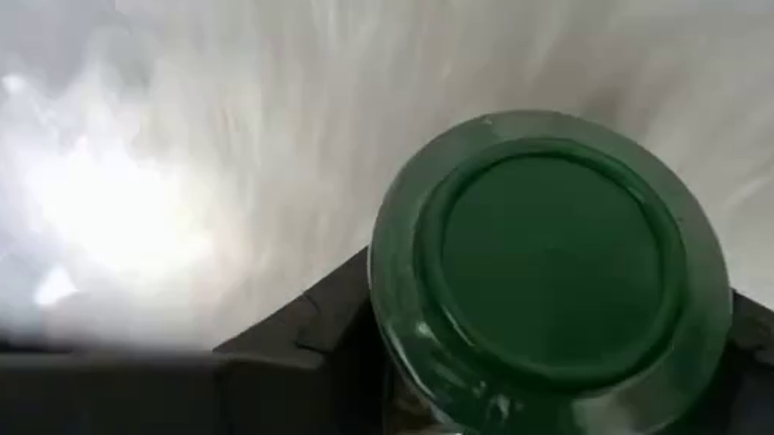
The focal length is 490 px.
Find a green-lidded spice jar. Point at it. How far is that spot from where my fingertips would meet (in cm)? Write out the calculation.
Where the fingertips would meet: at (505, 252), depth: about 11.0 cm
Green-lidded spice jar: at (551, 293), depth: about 5.4 cm
Forward = object depth - fingertip depth = 5.4 - 11.0 = -5.6 cm
Right of the fingertips: about 0.0 cm
Down from the fingertips: about -0.5 cm
Straight-line distance = sqrt(forward^2 + right^2 + down^2) = sqrt((-5.6)^2 + 0.0^2 + (-0.5)^2) = 5.6 cm
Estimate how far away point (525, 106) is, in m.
0.10
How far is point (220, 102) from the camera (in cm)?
11.1
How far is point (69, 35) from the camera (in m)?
0.10
